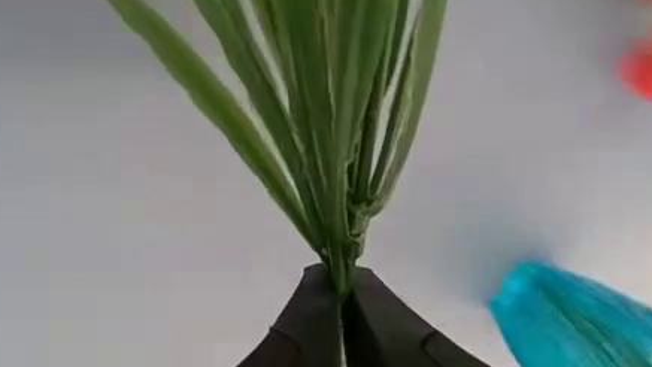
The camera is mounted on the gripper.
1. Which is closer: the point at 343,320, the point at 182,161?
point at 343,320
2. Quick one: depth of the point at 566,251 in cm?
31.9
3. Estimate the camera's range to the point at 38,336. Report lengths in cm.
17.8
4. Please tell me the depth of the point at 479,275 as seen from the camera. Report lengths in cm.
28.9
